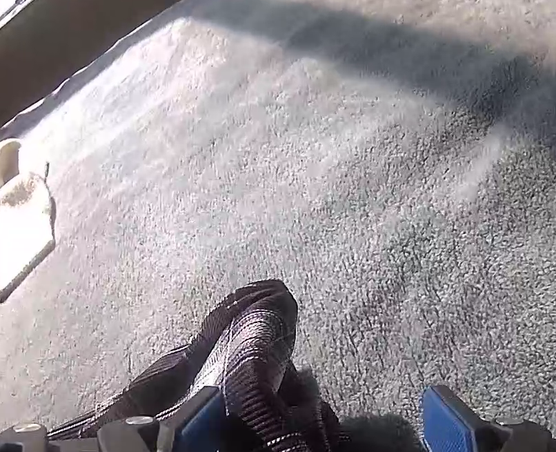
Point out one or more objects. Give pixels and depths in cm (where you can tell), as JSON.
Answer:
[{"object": "white towel", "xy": [16, 208], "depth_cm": 51.1}, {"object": "plaid garment", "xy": [254, 374]}]

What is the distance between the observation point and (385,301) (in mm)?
226

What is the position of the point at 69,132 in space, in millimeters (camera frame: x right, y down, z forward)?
(-265, -121, 609)

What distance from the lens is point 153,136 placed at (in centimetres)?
46.2

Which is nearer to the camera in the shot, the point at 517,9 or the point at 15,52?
the point at 517,9

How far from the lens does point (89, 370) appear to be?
298mm

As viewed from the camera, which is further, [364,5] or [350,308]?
[364,5]

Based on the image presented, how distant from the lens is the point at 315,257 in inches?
10.45

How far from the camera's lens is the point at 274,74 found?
422mm

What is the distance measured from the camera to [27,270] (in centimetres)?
42.0

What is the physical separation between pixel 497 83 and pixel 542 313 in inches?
6.37

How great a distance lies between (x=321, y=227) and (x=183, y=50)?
39.4 cm

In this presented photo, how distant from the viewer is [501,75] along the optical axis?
0.946 feet

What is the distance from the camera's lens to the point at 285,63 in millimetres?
425

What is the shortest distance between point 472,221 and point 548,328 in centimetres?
6.8

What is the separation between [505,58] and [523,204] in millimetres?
127

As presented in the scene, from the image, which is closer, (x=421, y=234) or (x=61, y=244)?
(x=421, y=234)

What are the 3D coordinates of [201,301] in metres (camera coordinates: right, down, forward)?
(-0.043, 0.042, 0.285)
